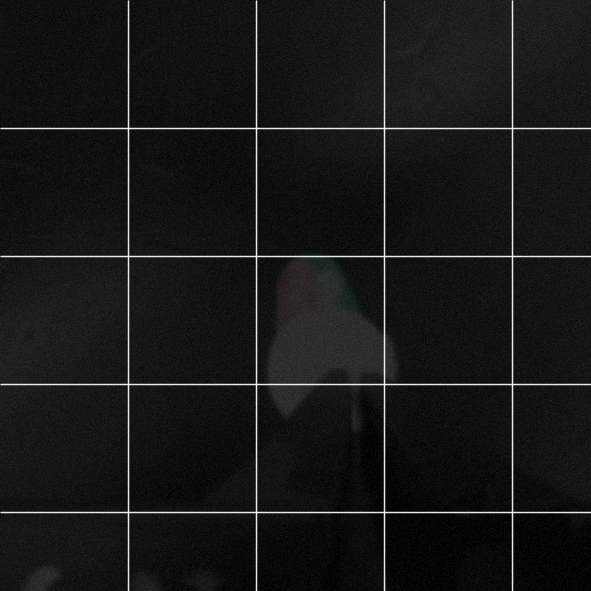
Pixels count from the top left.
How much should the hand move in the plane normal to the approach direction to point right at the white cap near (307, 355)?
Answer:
Left 1.0 cm, up 0.6 cm.
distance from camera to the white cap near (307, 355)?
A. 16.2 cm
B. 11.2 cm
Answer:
B. 11.2 cm
